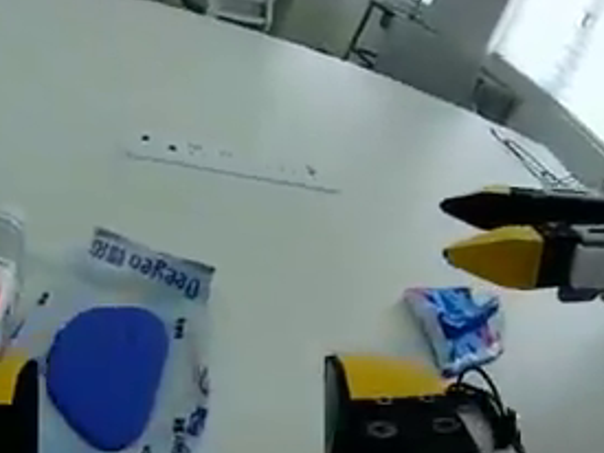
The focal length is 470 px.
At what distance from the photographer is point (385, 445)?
83mm

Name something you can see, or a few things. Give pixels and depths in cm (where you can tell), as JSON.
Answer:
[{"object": "small blue packet", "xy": [455, 324], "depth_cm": 47.9}, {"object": "black cable", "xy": [482, 401]}, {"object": "white power strip", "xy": [229, 161], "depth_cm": 54.5}]

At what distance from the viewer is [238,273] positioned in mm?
416

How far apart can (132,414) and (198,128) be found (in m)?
0.399

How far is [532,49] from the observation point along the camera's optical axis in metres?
2.469

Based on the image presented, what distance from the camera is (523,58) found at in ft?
8.293

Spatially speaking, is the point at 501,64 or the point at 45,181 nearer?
the point at 45,181

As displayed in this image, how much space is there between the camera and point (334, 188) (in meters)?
0.625

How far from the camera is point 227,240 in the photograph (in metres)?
0.440

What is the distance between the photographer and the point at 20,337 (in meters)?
0.243

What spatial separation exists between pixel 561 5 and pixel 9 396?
3.050 m

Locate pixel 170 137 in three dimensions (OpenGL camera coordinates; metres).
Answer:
(-0.154, 0.105, -0.521)

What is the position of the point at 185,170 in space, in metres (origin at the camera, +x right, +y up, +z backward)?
(-0.127, 0.061, -0.491)

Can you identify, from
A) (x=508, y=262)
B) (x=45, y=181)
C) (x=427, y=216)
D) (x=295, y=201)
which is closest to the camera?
(x=508, y=262)

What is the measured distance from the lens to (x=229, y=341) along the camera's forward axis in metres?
0.353

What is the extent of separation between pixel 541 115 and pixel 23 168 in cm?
270.4

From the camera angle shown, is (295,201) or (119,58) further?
(119,58)

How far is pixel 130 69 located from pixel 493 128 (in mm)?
1359
